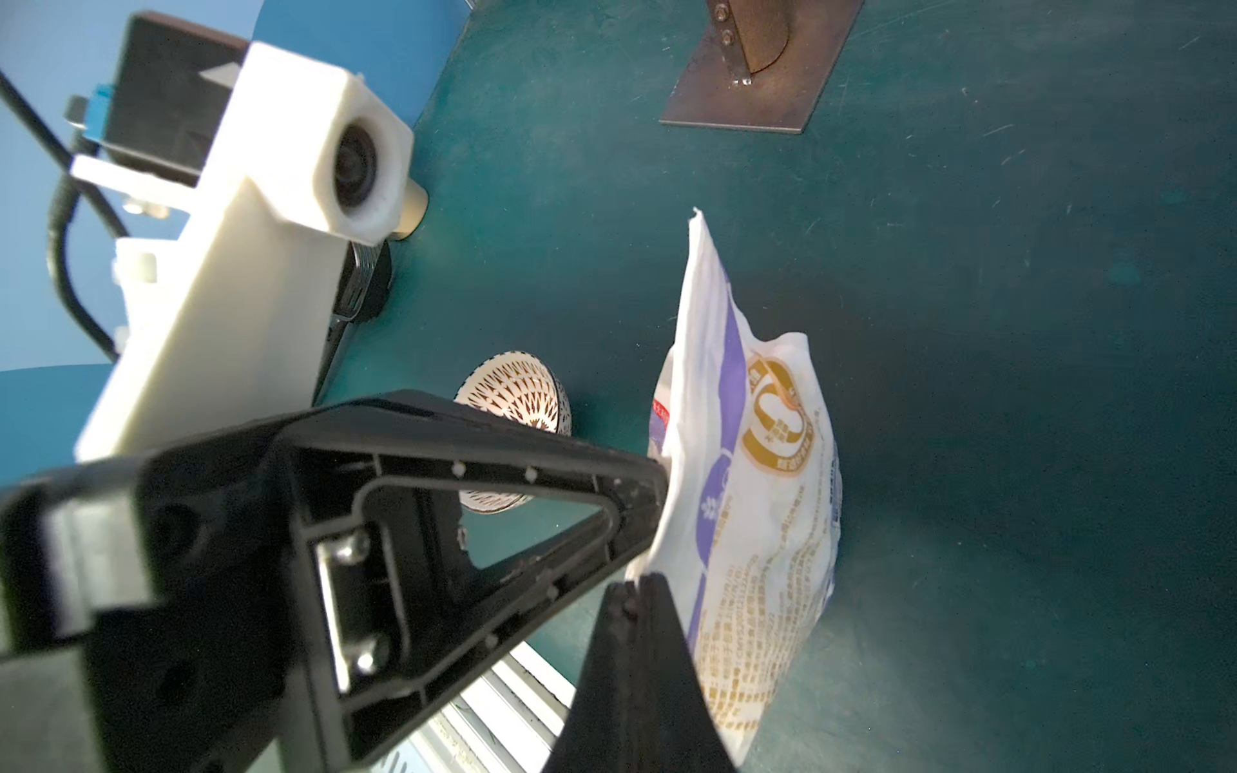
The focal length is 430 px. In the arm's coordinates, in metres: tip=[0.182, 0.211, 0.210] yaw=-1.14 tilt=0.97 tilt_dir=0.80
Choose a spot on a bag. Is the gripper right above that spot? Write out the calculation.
Bag: pixel (741, 430)
Where the gripper would land: (683, 607)
Gap right in the picture ≈ 0.021 m
Gap up in the picture ≈ 0.049 m
Picture right, in the arm's axes = (cos(yaw), sin(yaw)) = (cos(-1.14), sin(-1.14)) = (0.418, -0.909)
Picture up, in the arm's axes = (-sin(yaw), cos(yaw)) = (0.909, 0.418)
Move = gap right × picture right + gap up × picture up = 0.021 × (0.418, -0.909) + 0.049 × (0.909, 0.418) = (0.053, 0.001) m
Goal = tip + move = (0.182, 0.211) + (0.053, 0.001) = (0.235, 0.212) m
Distance to move = √(0.053² + 0.001²) = 0.053 m
Lined up (within 0.02 m)? 0.053 ≥ 0.02, so no
